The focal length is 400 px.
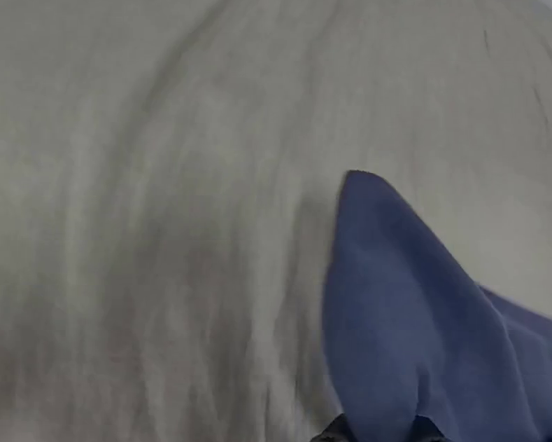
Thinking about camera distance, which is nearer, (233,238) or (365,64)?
(233,238)

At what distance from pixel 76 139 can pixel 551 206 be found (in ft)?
1.024

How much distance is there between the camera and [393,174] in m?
0.208

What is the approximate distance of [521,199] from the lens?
24.3cm

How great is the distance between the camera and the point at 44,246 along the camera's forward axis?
132 millimetres

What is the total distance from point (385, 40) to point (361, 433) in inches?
10.58

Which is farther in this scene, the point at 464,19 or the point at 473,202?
the point at 464,19

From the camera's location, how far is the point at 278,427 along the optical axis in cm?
12.7

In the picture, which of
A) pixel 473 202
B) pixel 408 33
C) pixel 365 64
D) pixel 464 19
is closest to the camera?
pixel 473 202

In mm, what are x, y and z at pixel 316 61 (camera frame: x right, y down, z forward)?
(21, -96, 230)

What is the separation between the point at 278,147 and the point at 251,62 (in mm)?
58

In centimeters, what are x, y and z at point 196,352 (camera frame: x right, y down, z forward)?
(-2.9, 4.4, 13.2)

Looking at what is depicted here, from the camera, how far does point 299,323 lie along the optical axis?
0.489 ft

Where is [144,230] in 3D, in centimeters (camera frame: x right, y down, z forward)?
(-5.0, 0.3, 14.7)

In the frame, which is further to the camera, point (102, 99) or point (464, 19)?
point (464, 19)

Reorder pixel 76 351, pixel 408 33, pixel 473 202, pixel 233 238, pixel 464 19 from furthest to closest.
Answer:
pixel 464 19
pixel 408 33
pixel 473 202
pixel 233 238
pixel 76 351

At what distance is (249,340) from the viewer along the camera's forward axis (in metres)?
0.140

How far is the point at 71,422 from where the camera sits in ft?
0.354

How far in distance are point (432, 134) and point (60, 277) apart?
21.8 cm

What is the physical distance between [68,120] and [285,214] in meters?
0.104

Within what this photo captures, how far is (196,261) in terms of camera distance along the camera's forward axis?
0.148 metres

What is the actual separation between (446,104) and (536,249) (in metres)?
0.124

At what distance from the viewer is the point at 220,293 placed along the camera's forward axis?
0.145m
